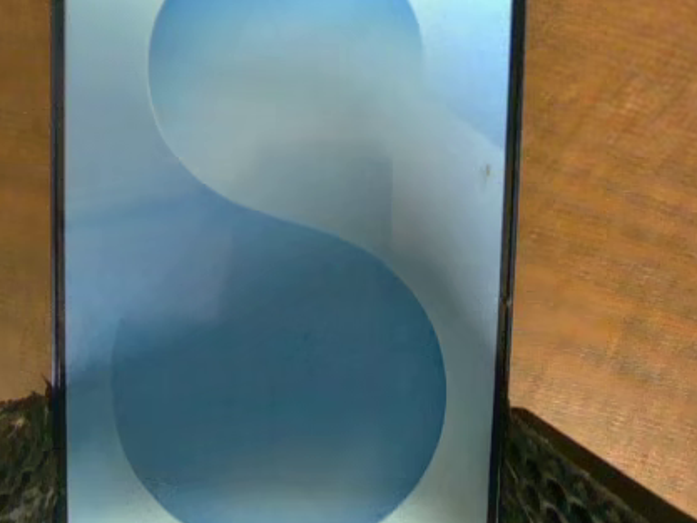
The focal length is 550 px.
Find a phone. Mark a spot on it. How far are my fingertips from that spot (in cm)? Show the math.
Where the fingertips would meet: at (280, 436), depth: about 9.5 cm
Phone: at (288, 76), depth: about 8.1 cm
Ahead = object depth - fingertip depth = 8.1 - 9.5 = -1.4 cm
Right of the fingertips: about 0.1 cm
Down from the fingertips: about -5.9 cm
Straight-line distance = sqrt(ahead^2 + right^2 + down^2) = sqrt((-1.4)^2 + 0.1^2 + (-5.9)^2) = 6.1 cm
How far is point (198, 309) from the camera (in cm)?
8.2
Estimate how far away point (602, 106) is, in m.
0.097
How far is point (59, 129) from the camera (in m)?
0.083
